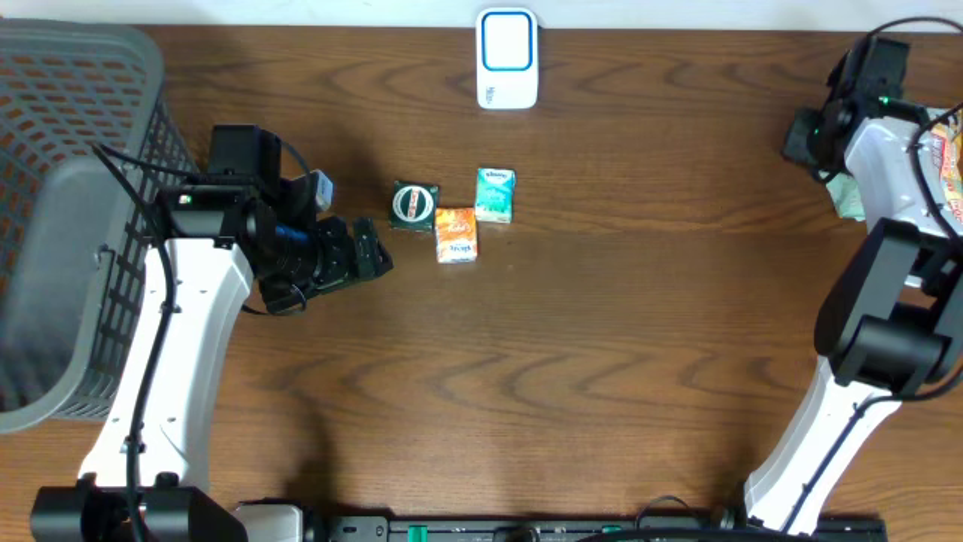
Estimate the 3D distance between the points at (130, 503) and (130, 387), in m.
0.071
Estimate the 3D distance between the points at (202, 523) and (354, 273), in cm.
31.4
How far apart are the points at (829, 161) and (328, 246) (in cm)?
59.5
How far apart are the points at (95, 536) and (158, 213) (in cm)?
22.5
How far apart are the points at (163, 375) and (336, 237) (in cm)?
26.3
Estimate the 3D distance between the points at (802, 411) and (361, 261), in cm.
44.2
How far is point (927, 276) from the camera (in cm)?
56.0
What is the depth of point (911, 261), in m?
0.523
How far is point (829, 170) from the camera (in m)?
0.859
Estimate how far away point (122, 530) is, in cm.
45.1
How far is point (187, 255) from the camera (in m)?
0.491
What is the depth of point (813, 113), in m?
0.858
